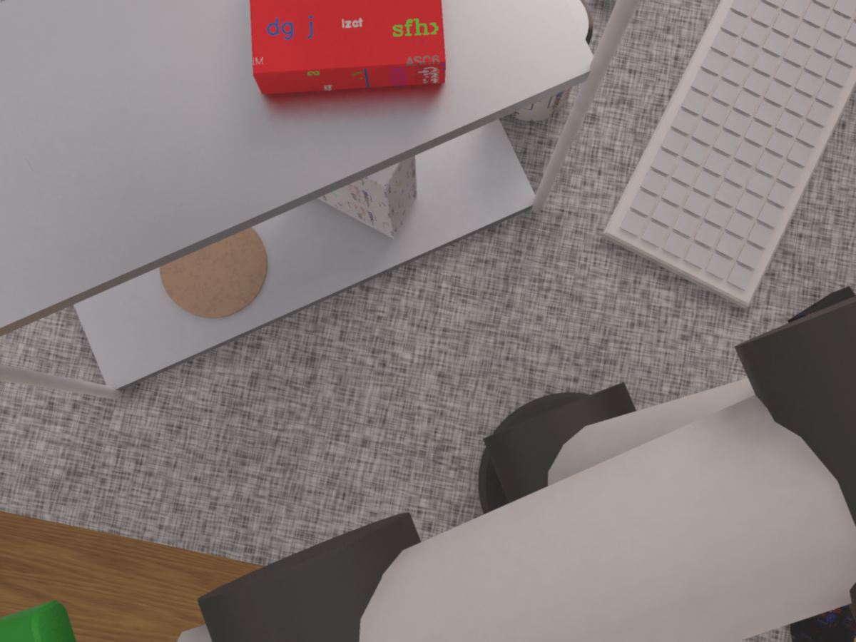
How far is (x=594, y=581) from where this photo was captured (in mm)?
373

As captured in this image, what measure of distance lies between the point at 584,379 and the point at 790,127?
0.873ft

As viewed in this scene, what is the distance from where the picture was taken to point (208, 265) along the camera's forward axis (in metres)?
0.798

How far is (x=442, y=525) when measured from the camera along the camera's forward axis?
0.790 meters

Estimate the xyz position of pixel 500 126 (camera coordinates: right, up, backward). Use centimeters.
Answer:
(5.9, 15.9, -81.6)

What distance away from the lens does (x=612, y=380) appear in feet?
2.640

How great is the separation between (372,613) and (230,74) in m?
0.283

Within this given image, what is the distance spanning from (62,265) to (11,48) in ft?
0.393

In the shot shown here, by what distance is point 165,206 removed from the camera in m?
0.513

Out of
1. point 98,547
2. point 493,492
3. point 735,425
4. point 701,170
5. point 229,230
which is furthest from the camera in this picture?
point 98,547

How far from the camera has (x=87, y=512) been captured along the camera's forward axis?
0.791m

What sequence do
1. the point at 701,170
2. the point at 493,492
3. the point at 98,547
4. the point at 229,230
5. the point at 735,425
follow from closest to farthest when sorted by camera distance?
the point at 735,425
the point at 229,230
the point at 493,492
the point at 701,170
the point at 98,547

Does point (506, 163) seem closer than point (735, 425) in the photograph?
No

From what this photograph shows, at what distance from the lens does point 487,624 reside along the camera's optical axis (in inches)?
15.45

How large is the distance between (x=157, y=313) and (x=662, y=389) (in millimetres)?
409

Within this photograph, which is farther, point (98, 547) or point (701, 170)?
point (98, 547)

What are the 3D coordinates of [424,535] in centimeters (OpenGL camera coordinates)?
(-0.3, -16.9, -78.9)

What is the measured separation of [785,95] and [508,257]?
262mm

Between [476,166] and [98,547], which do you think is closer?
[476,166]

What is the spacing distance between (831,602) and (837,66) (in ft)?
1.938

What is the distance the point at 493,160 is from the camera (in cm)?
81.3

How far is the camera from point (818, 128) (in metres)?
0.814

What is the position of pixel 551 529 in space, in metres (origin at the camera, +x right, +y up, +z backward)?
(0.048, -0.081, -0.390)
